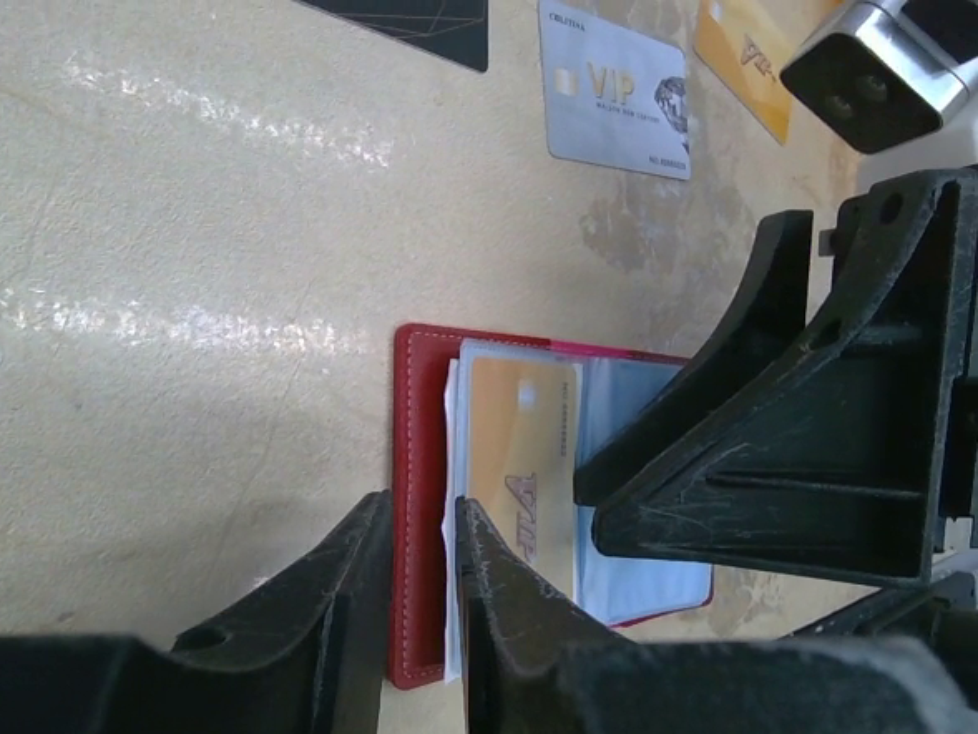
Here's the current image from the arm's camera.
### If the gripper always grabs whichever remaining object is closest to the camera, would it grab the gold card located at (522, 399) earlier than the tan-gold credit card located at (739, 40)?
yes

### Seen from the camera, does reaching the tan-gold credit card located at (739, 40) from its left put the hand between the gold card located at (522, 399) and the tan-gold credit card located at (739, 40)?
yes

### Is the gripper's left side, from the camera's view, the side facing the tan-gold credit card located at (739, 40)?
no

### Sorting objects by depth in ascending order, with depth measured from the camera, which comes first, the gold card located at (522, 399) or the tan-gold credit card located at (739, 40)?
the gold card

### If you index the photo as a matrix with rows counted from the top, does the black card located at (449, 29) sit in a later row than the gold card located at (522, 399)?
no

